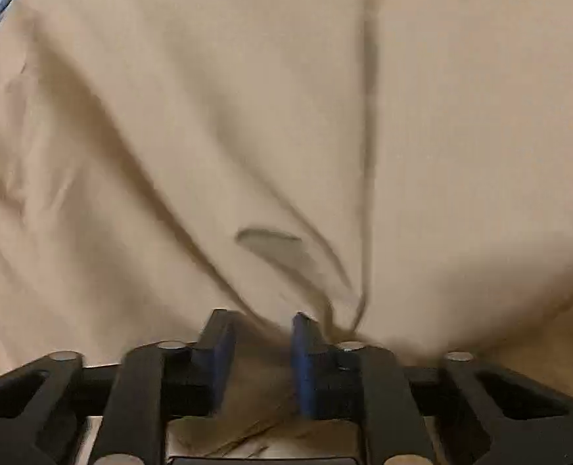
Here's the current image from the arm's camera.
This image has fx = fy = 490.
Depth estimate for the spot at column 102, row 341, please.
~154 mm.
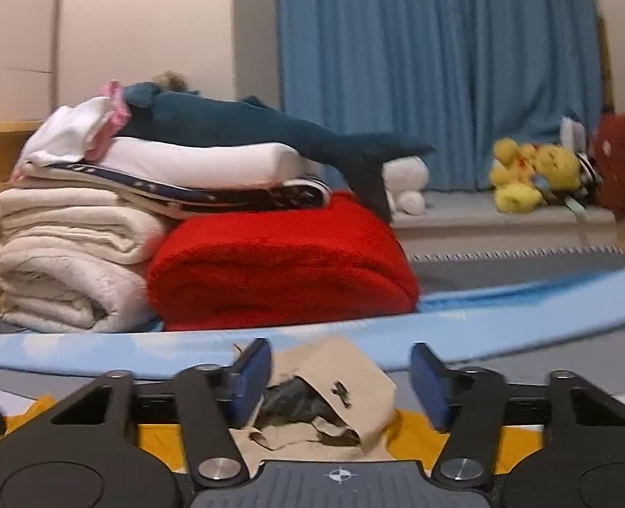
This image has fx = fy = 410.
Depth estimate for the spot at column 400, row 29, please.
~1765 mm.
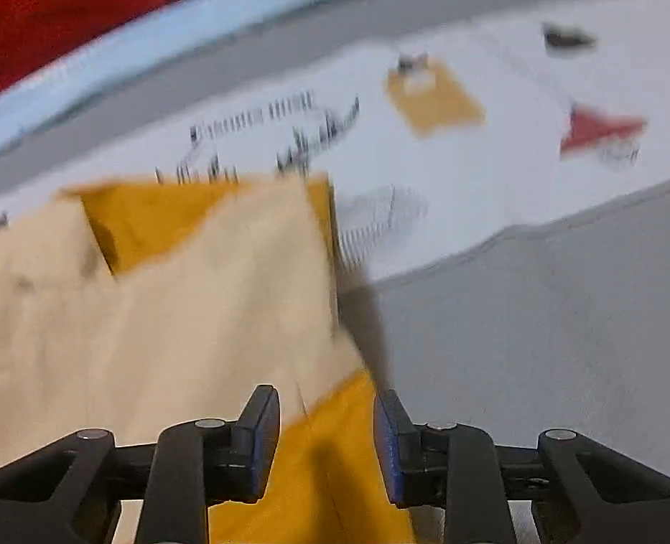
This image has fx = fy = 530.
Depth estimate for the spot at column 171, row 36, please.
~683 mm.
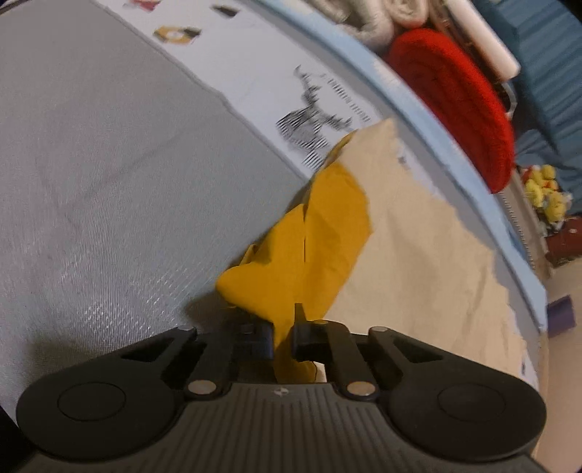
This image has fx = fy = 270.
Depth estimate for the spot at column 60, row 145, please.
~160 mm.
